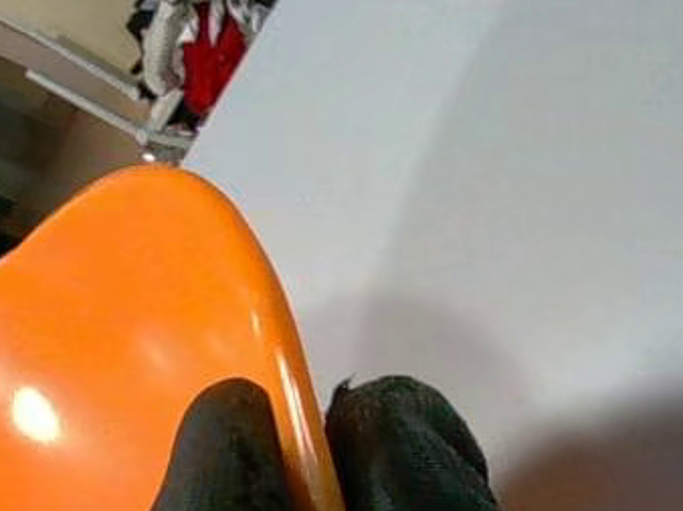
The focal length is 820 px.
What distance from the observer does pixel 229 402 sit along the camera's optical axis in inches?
3.12

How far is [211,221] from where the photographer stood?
0.107m

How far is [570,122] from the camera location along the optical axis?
8.87 inches

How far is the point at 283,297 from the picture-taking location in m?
0.089

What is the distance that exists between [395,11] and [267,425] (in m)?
0.289

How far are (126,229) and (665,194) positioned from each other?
0.393 feet

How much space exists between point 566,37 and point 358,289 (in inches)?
3.93

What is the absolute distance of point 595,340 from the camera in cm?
18.8

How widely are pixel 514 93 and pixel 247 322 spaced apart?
18.2cm

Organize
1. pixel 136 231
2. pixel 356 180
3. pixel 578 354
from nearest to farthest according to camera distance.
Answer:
pixel 136 231
pixel 578 354
pixel 356 180

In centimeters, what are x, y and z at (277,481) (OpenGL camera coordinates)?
(-0.6, -2.0, -7.1)

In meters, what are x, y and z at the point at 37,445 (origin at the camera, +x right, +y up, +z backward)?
(-0.066, -0.041, -0.170)

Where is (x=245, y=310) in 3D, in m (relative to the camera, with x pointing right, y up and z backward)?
(-0.011, -0.006, -0.089)

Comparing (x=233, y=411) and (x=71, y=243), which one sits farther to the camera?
(x=71, y=243)

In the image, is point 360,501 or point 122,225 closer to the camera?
point 360,501

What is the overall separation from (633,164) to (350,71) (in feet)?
0.577

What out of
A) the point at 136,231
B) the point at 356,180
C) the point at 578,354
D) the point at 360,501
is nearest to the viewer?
the point at 360,501

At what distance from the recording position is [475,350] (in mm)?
219

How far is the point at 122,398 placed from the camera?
0.506ft

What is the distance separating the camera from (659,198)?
18.9 cm

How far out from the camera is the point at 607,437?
0.577 feet
